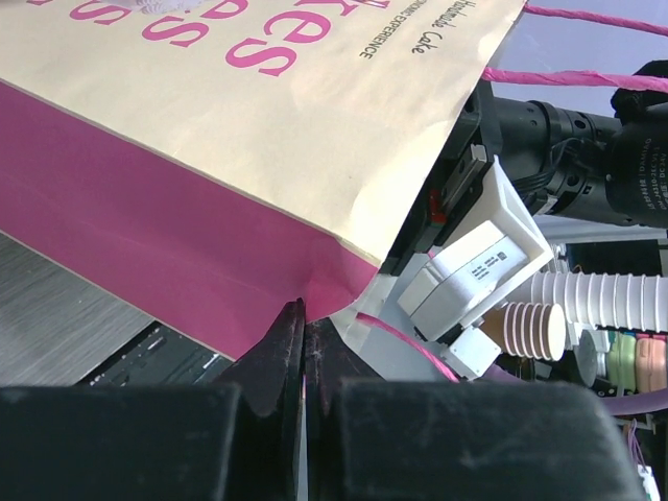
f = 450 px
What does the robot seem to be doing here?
Handling a paper bag

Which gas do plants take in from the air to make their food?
Carbon dioxide

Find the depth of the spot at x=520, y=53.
72.7 cm.

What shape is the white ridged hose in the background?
A long corrugated tube

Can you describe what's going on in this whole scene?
A cream and pink paper bag with pink lettering and twisted pink handles fills much of the view, with dark gripper fingers close to its edge. Behind it are black robotic parts, a white ridged hose and some other equipment. A grey surface shows at the lower left.

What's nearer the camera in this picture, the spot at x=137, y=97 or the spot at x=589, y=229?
The spot at x=137, y=97.

